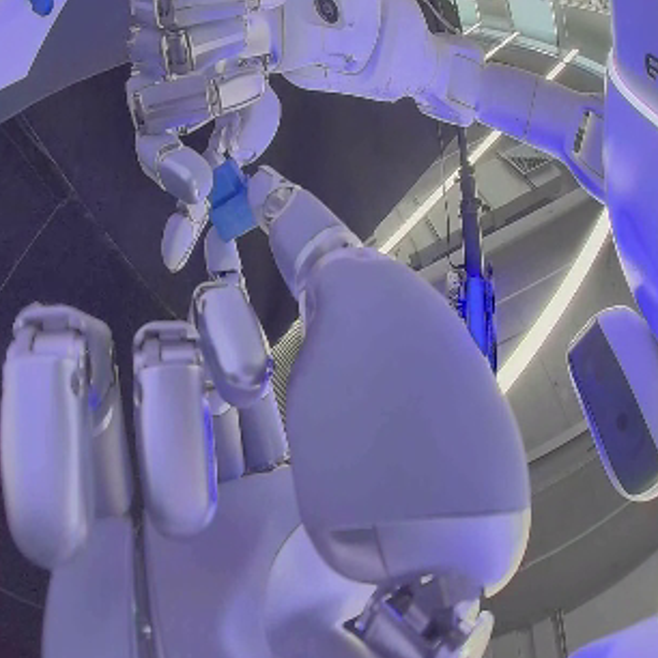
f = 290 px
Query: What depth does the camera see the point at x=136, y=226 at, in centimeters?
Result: ~74.5 cm
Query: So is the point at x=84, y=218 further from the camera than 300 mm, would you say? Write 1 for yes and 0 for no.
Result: 1
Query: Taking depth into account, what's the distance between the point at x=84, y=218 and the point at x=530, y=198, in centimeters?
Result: ~375.6 cm
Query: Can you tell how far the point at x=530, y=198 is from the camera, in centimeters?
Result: ~271.6 cm
